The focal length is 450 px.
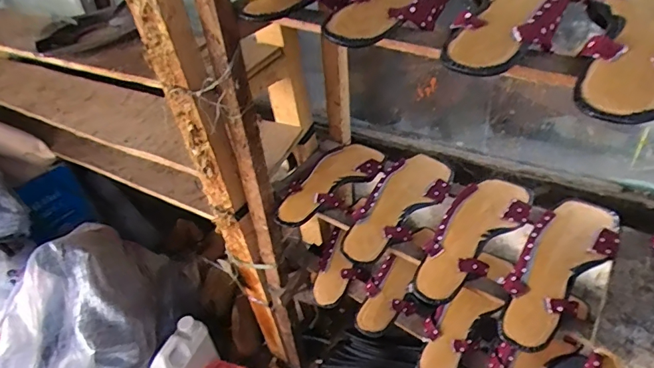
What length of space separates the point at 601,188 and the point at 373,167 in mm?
347

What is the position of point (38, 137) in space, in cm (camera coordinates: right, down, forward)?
(-73.4, -11.9, 114.1)

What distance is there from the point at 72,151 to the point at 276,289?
68.5cm

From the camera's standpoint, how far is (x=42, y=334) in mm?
893

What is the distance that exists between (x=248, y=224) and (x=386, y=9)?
41.6 centimetres

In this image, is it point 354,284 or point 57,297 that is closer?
point 354,284

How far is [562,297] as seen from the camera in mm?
534

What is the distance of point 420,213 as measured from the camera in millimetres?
902

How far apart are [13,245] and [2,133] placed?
0.925 feet

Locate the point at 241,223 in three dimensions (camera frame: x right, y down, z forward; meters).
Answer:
(-0.140, 0.065, 0.735)

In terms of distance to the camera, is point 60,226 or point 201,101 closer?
point 201,101

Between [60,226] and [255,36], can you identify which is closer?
[255,36]

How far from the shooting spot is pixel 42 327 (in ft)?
2.957

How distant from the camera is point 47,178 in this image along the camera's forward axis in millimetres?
1388

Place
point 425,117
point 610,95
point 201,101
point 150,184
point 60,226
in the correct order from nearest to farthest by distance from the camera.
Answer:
point 610,95
point 201,101
point 425,117
point 150,184
point 60,226

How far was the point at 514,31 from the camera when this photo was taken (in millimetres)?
384

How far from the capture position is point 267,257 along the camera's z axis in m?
0.776

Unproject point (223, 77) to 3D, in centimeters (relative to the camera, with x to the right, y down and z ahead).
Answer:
(-12.8, -13.2, 55.5)

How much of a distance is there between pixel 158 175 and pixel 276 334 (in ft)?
1.512

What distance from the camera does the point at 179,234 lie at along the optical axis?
1.282 metres

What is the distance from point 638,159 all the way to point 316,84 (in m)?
0.566

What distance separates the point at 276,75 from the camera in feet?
2.327

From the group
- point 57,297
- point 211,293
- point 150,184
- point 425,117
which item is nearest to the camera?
point 425,117
